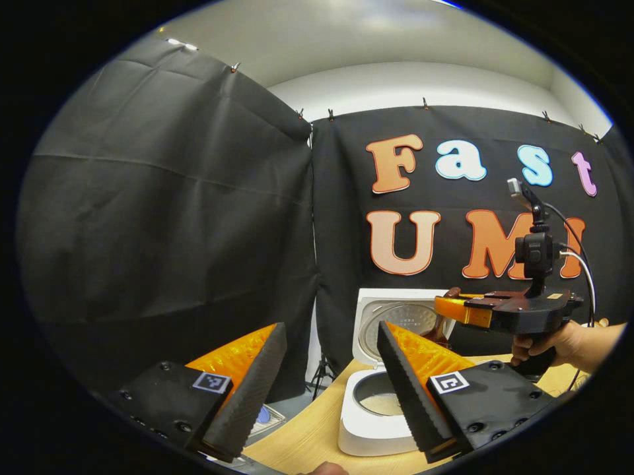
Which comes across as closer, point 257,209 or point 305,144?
point 257,209

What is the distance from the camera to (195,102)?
0.405m

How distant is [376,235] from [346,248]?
15.2cm

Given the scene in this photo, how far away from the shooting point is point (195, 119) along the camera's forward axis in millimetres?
423

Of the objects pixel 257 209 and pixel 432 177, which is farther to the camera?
pixel 432 177

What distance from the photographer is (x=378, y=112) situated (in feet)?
2.956

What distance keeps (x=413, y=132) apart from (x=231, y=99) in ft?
2.637

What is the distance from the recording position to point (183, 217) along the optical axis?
43.2 cm

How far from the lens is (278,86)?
1.345 metres

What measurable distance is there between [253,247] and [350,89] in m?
1.246

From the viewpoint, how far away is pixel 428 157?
77.8 centimetres

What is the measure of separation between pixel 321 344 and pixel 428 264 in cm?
72.4

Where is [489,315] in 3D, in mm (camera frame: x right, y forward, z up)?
(172, 146, -89)

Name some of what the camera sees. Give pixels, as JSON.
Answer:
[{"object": "inner pot", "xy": [380, 401]}]

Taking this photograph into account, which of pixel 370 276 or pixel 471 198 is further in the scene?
pixel 370 276

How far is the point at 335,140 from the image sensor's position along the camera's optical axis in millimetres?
1010

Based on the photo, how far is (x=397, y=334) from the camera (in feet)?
0.394

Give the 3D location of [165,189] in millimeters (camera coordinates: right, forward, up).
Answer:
(-348, 381, 124)
